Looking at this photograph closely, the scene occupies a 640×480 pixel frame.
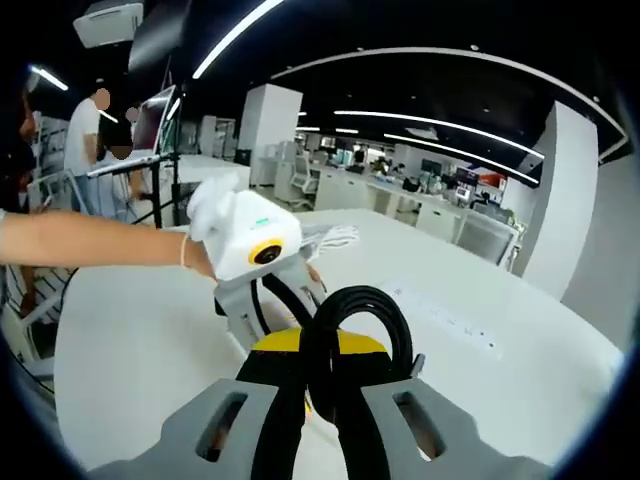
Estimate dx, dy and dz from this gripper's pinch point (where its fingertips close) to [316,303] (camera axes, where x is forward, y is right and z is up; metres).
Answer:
(0.066, -0.013, -0.006)

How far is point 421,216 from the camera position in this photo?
81.12 inches

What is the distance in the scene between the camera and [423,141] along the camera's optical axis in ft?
15.188

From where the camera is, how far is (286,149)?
12.080ft

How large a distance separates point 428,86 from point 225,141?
486.1 cm

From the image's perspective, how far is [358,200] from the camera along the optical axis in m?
2.619

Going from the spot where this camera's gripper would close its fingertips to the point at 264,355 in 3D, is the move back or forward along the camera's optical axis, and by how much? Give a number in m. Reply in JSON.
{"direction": "back", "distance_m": 0.048}

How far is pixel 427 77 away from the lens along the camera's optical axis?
7.214ft

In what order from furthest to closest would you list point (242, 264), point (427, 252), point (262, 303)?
point (427, 252) > point (262, 303) > point (242, 264)

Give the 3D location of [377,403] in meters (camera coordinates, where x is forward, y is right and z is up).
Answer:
(0.049, 0.018, -0.051)

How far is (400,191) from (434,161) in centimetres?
289.0

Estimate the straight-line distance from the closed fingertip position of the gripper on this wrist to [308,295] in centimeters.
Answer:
6.7

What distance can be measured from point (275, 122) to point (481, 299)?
15.756 feet

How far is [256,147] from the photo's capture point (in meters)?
4.098

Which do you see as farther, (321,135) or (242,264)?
(321,135)

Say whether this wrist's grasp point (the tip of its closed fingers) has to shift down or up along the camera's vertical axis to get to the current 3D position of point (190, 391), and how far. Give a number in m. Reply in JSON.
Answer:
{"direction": "down", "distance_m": 0.103}

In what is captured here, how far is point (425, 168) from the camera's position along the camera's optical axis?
4.507m

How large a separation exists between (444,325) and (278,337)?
342 millimetres

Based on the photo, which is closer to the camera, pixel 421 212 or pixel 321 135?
pixel 421 212

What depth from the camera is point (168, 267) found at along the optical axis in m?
0.326

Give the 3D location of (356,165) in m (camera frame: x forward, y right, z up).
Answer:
(3.987, 0.750, 1.455)

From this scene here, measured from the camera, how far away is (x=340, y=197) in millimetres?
2771

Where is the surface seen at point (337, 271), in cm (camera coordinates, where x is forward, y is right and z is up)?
(43.7, 3.9, -6.8)

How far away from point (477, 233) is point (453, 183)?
368.3cm

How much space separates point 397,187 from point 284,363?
310.5cm

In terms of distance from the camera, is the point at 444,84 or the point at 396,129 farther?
the point at 396,129

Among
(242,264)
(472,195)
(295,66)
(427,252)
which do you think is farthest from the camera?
(472,195)
